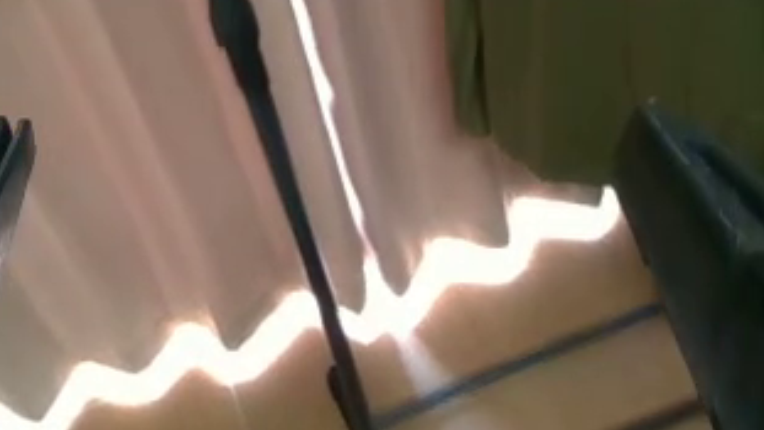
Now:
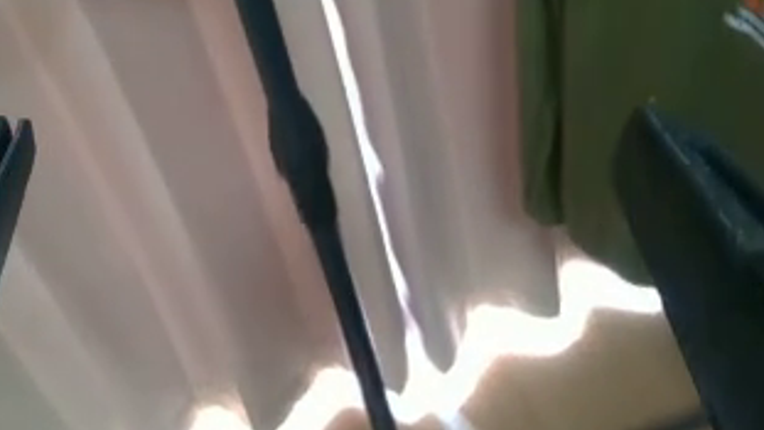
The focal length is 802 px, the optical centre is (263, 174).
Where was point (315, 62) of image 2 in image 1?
out of view
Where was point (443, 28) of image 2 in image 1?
out of view
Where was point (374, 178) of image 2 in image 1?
[326, 103]
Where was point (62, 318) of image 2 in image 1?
[48, 229]
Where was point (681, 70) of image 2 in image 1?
out of view
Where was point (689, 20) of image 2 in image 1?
out of view
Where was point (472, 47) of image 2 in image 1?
out of view
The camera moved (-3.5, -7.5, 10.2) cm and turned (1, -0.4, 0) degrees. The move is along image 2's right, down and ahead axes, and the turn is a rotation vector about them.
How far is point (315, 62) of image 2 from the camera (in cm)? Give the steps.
Same point in image 1: out of view, so can't triangulate
Estimated depth ≈ 72.3 cm
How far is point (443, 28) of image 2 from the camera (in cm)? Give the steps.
Same point in image 1: out of view, so can't triangulate
Estimated depth ≈ 74.1 cm
